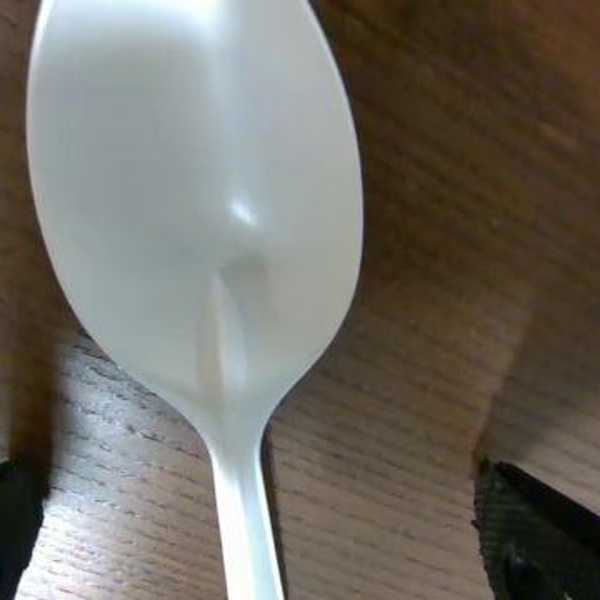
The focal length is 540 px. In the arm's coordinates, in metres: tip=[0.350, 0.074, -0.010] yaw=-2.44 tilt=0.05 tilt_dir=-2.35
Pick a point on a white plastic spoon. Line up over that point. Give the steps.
White plastic spoon: at (192, 147)
Spot straight below the gripper: (245, 492)
Offset right in the image ~ -0.007 m
Offset up in the image ~ 0.060 m
Image right, in the arm's axes = (cos(yaw), sin(yaw)) = (cos(-2.44), sin(-2.44)) = (-0.764, -0.645)
Image up, in the arm's axes = (-sin(yaw), cos(yaw)) = (0.645, -0.764)
Move = offset right * image right + offset up * image up = -0.007 * (-0.764, -0.645) + 0.060 * (0.645, -0.764) = (0.044, -0.041) m
Target = tip + move = (0.350, 0.074) + (0.044, -0.041) = (0.394, 0.033) m
Distance to move = sqrt(0.044**2 + (-0.041)**2) = 0.060 m
Lined up to begin with (within 0.02 m)? 0.060 >= 0.02, so no
